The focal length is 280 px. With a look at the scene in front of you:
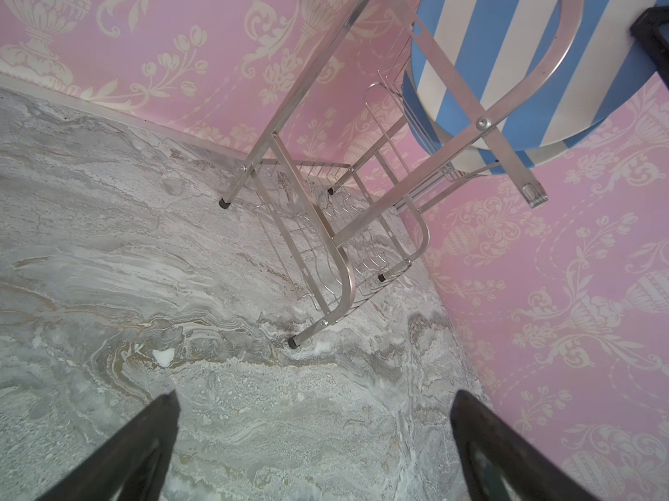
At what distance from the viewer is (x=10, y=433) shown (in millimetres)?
192

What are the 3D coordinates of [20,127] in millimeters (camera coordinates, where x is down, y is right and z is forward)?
(-128, -349, 285)

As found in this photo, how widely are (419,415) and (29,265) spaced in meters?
0.581

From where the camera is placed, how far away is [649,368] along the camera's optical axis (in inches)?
24.45

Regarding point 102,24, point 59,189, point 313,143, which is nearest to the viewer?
point 59,189

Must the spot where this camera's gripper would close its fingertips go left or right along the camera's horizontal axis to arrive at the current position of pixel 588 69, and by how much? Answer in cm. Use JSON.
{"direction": "right", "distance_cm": 24.2}

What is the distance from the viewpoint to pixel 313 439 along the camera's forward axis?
1.178 ft

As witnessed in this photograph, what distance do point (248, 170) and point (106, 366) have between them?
0.264 metres

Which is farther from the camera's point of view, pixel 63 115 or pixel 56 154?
pixel 63 115

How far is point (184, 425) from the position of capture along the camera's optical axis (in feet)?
0.886

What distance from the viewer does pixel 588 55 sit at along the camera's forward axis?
0.274 m

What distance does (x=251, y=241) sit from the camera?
0.441 meters

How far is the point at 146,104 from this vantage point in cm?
40.8

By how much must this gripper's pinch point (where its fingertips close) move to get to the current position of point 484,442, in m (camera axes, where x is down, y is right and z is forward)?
(0.001, 0.049, -0.012)

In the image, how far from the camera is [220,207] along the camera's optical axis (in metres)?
0.430

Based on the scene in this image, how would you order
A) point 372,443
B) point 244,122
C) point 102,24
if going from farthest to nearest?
1. point 244,122
2. point 372,443
3. point 102,24

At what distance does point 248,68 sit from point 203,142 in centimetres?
13.7

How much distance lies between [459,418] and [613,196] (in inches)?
32.30

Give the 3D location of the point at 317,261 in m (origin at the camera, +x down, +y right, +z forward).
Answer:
(0.018, -0.033, 0.533)

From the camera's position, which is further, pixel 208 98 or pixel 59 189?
pixel 208 98

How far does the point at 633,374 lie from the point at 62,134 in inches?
41.87

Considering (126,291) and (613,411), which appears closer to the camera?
(126,291)

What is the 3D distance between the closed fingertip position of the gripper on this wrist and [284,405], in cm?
29.5

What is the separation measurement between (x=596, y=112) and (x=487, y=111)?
0.472 ft

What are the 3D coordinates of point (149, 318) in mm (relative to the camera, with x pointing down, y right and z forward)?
(68, -200, 291)

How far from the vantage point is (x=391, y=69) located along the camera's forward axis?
52.1 centimetres

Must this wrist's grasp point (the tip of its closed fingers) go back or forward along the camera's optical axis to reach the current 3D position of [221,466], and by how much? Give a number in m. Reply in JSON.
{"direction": "forward", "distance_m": 0.182}
